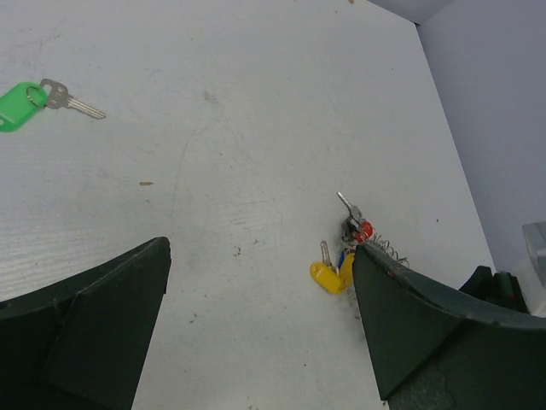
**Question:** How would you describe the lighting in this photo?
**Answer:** Rather dim and even

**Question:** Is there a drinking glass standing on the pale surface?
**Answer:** No, there is no drinking glass on the surface.

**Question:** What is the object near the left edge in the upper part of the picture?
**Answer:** A key with a green tag

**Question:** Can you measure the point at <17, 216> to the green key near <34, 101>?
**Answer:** Roughly 9.6 centimetres in a straight line.

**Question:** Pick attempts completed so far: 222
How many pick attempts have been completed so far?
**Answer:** A total of 222 pick attempts have been completed so far.

